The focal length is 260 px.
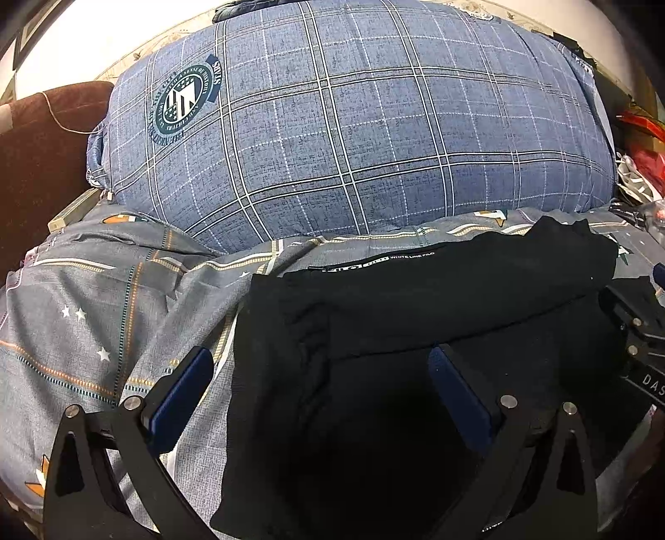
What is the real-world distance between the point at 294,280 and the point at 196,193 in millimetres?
236

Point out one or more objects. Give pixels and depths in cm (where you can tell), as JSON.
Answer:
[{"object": "bed", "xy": [83, 316]}, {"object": "black pants", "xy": [416, 316], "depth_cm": 19.9}]

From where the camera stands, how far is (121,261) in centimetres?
28.1

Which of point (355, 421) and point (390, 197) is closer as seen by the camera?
point (355, 421)

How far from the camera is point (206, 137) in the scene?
0.33 m

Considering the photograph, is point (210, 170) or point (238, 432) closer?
point (238, 432)

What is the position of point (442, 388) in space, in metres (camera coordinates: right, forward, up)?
(0.052, 0.092, -0.049)

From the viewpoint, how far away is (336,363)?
0.19 meters

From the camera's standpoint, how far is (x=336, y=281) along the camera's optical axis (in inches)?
9.98

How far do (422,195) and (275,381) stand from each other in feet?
1.11

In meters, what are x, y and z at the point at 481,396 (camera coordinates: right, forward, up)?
(0.055, 0.067, -0.042)

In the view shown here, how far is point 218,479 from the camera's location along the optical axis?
12.7cm

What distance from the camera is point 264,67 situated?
11.76 inches

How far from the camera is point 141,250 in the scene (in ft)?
1.04

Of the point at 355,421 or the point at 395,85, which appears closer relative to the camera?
the point at 355,421

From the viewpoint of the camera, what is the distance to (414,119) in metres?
0.32

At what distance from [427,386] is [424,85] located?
16.11 inches

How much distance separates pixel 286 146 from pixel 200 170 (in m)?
0.14
